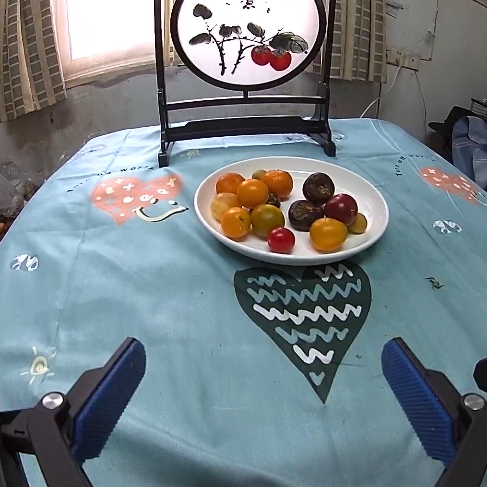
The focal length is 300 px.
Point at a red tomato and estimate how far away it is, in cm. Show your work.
Pixel: (280, 240)
Endpoints: (266, 238), (295, 242)
Apparent size = √((295 - 266)² + (242 - 238)²) = 29 px
Actual size ≈ 3.2 cm
Depth = focal length × actual size / apparent size = 300 × 3.2 / 29 = 33.1 cm
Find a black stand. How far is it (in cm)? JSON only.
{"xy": [246, 33], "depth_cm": 45.7}
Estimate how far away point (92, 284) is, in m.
0.29
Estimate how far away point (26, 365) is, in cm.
20.8
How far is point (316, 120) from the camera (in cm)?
60.5
